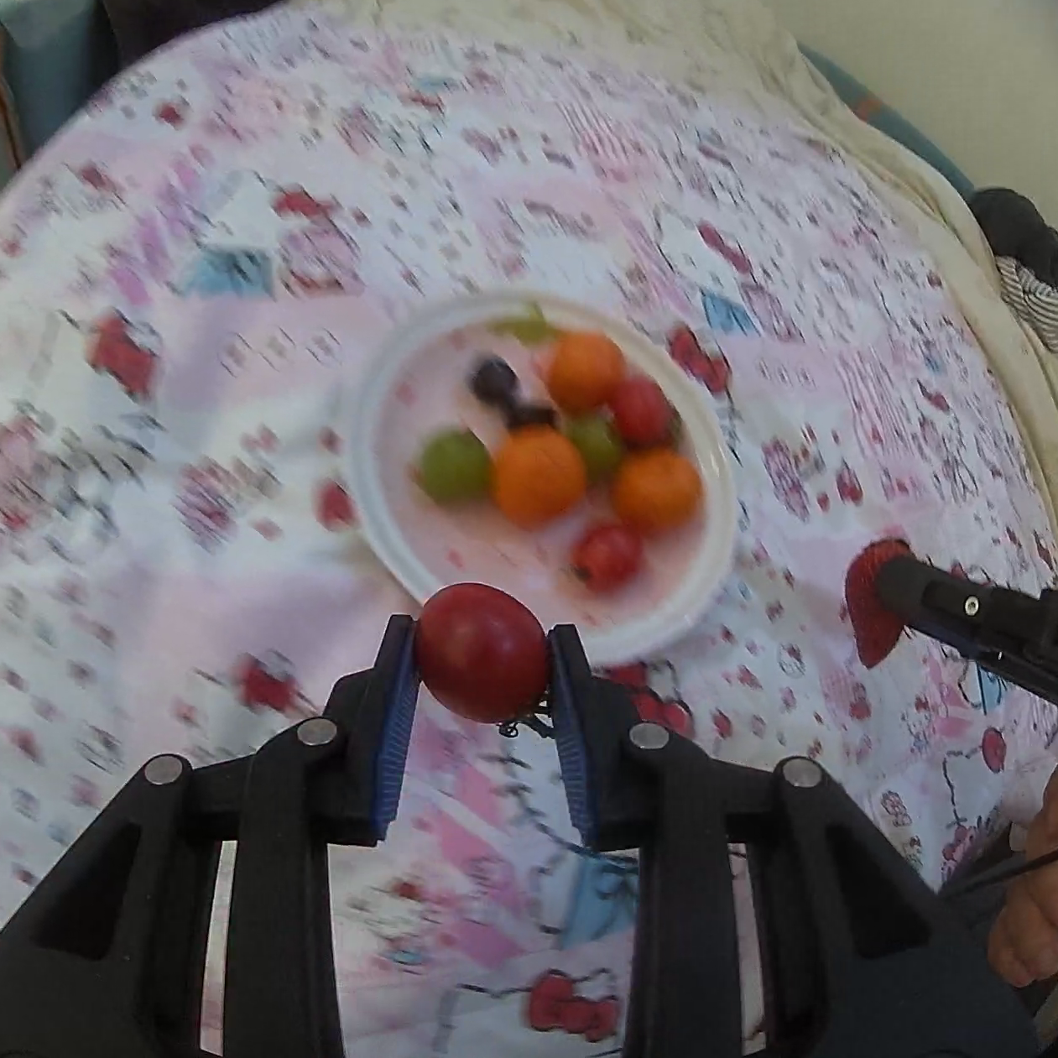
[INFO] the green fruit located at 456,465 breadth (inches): 1.3
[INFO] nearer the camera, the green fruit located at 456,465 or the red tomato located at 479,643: red tomato
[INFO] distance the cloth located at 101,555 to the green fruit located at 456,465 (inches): 6.2
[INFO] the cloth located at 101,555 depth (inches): 6.6
